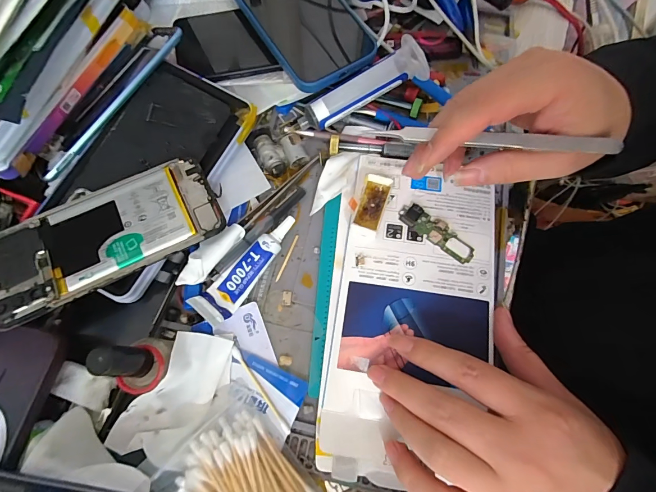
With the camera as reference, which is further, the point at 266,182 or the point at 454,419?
the point at 266,182

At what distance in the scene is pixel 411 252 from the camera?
26.8 centimetres

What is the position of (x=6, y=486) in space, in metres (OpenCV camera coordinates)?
(-0.172, 0.128, 0.182)

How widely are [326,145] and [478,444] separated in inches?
10.13

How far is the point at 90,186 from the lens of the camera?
10.50 inches

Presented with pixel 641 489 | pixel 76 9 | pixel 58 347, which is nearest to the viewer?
pixel 641 489

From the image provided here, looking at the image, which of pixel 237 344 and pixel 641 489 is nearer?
pixel 641 489

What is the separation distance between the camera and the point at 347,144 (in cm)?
30.8

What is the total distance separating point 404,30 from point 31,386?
441mm

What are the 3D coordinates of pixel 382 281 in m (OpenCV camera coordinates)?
(0.042, 0.027, 0.262)

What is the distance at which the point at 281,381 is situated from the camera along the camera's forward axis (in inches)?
9.76

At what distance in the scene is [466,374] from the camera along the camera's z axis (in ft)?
0.653

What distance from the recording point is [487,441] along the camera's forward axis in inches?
7.08

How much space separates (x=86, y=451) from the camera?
21.7 centimetres

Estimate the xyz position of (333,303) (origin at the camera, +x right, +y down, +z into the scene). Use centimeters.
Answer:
(0.4, 4.4, 26.4)

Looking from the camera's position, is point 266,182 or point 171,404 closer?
point 171,404

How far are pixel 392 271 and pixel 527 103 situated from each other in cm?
13.9

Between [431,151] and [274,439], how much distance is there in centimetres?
21.8

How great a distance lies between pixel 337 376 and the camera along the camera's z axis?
24.3 cm

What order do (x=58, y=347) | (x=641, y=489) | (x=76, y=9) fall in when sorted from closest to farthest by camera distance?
(x=641, y=489), (x=58, y=347), (x=76, y=9)

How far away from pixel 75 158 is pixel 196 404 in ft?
0.692

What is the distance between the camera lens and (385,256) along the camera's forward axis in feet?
0.881

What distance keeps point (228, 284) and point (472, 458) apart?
0.197 metres
